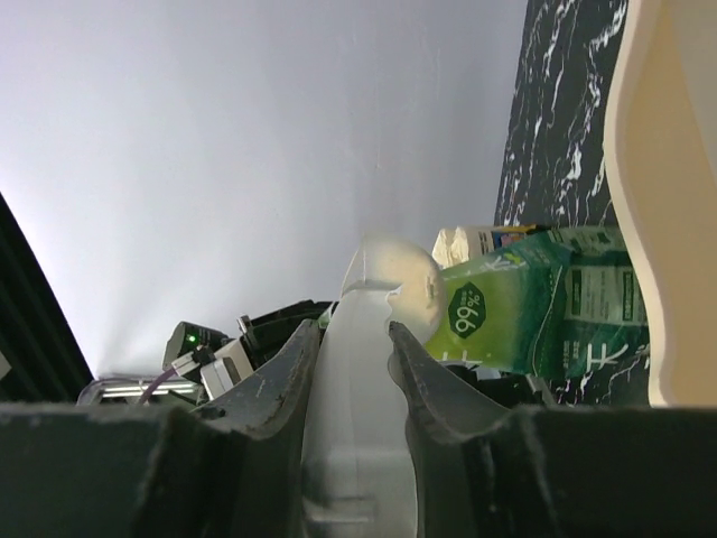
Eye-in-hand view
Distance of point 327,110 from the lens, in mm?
736

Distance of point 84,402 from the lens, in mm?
1011

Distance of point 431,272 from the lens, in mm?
193

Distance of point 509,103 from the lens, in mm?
711

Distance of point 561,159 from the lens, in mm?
544

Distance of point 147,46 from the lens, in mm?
676

